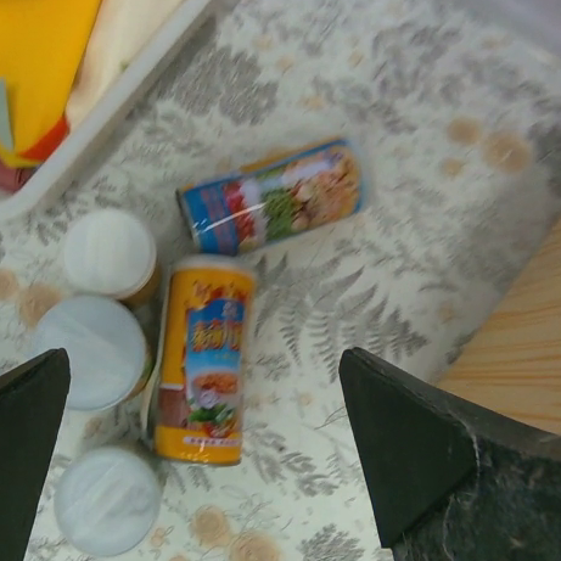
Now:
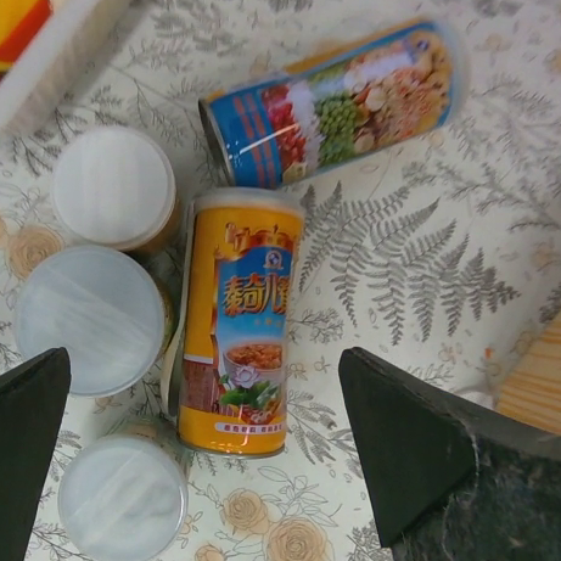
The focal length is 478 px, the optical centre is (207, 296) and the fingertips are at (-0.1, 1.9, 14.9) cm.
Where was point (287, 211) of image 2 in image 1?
[242, 272]
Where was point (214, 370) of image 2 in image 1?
[183, 395]
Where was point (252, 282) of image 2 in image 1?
[213, 326]
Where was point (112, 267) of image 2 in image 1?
[106, 310]
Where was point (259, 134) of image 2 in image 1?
[220, 216]
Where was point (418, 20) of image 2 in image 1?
[336, 137]
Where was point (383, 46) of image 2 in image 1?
[311, 155]
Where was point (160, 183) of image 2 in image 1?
[144, 250]
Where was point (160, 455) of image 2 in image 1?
[138, 463]
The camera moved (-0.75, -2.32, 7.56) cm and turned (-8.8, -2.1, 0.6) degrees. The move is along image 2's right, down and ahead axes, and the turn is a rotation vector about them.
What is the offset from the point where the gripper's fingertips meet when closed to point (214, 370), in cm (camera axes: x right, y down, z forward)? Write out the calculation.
Same point in image 1: (183, 395)
Lens distortion: small
Corrected for the turn = (183, 395) rotated by (8.8, 2.1, -0.6) degrees = (202, 320)
Shift in y = 320 - 370 = -50 px
Pixels from centre = 320 - 296 = 24 px
Depth = (focal length * move down - pixels from centre * move ahead) / shift = (478 * (-2.32) - 24 * 7.56) / (-50) = (-1108.96 - 181.44) / (-50) = -1290.4 / (-50) = 25.8 cm
Right of the camera = (x - centre x) * depth / focal length = (214 - 207) * 25.8 / 478 = 0.4 cm
Down from the camera = (y - centre y) * depth / focal length = (370 - 296) * 25.8 / 478 = 4.0 cm
Offset = (right, down, depth) - fingertips = (0.4, 4.0, 25.8) - (-0.1, 1.9, 14.9) = (0.5, 2.1, 10.9) cm
If I closed now, would that point be between the fingertips? no
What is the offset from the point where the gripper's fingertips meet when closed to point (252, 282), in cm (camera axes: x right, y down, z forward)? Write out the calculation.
Same point in image 1: (213, 326)
Lens distortion: small
Corrected for the turn = (213, 326) rotated by (8.8, 2.1, -0.6) degrees = (231, 252)
Shift in y = 252 - 282 = -30 px
Pixels from centre = 252 - 296 = -44 px
Depth = (focal length * move down - pixels from centre * move ahead) / shift = (478 * (-2.32) - (-44) * 7.56) / (-30) = (-1108.96 - (-332.64)) / (-30) = -776.32 / (-30) = 25.9 cm
Right of the camera = (x - centre x) * depth / focal length = (252 - 207) * 25.9 / 478 = 2.4 cm
Down from the camera = (y - centre y) * depth / focal length = (282 - 296) * 25.9 / 478 = -0.8 cm
Offset = (right, down, depth) - fingertips = (2.4, -0.8, 25.9) - (-0.1, 1.9, 14.9) = (2.5, -2.7, 11.0) cm
If I closed now, would that point be between the fingertips? no
